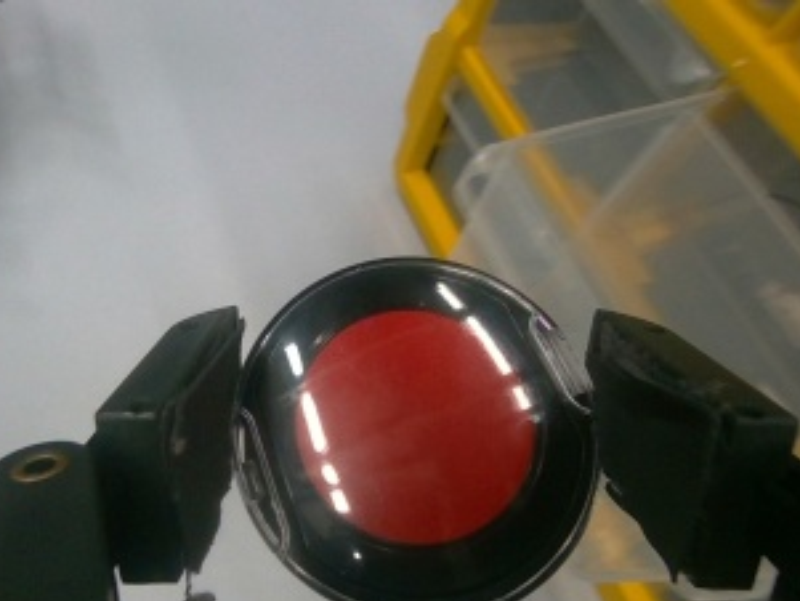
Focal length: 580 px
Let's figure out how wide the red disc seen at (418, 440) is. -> About 34mm.
